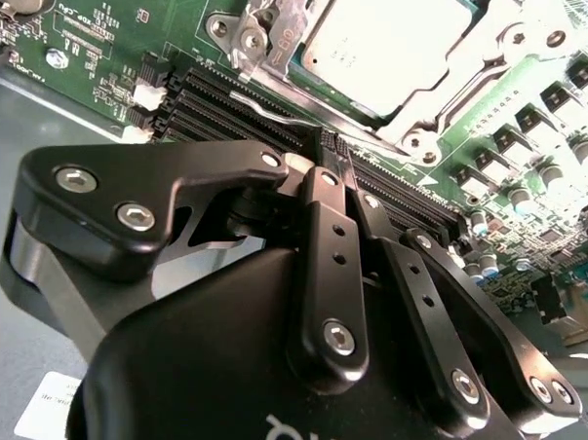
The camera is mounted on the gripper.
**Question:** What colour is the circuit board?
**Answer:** The circuit board is green.

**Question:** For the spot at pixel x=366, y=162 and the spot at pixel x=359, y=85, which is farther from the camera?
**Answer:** That would be the spot at pixel x=366, y=162.

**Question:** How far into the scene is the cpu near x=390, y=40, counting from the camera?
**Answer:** I'd say 12.3 cm.

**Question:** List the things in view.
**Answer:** A gripper, a circuit board, a processor socket, memory slots, a grey surface and a white label.

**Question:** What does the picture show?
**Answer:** A black robotic gripper is positioned over the memory slots of a computer motherboard, next to the processor socket.

